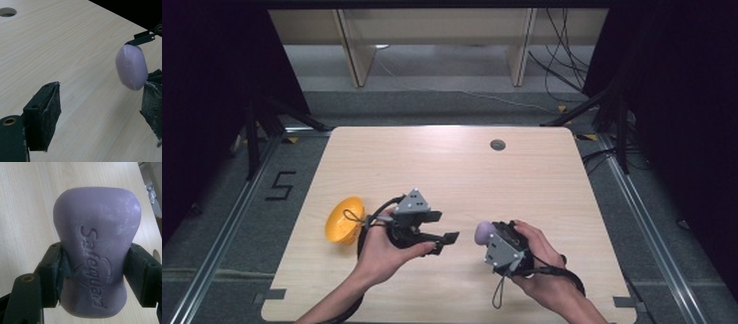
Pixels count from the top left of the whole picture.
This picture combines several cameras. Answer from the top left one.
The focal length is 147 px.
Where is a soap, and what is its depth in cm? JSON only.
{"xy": [132, 67], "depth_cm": 15.4}
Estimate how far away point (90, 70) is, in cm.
31.8
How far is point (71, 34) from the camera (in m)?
0.386
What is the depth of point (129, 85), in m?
0.162
